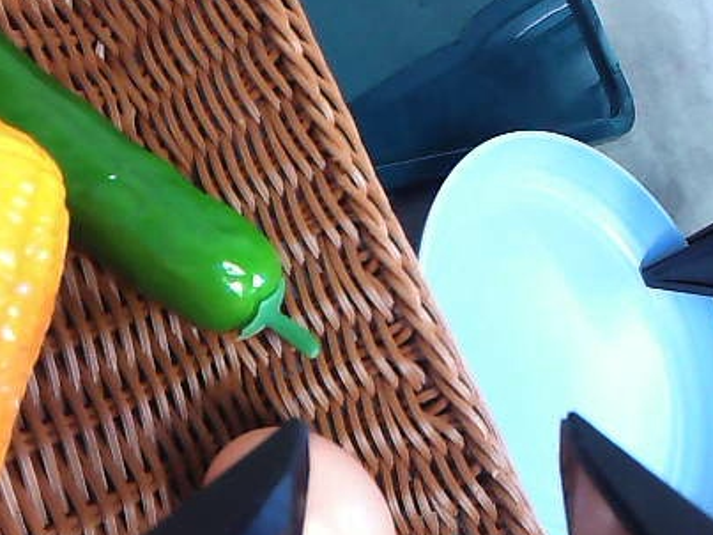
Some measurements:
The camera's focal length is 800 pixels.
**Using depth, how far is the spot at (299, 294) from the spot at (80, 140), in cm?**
7.2

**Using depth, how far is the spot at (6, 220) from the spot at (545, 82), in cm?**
30.2

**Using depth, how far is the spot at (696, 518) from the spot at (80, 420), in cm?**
17.2

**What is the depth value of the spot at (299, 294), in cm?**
24.1

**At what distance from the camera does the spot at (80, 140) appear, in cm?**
21.6

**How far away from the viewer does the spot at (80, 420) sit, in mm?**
222

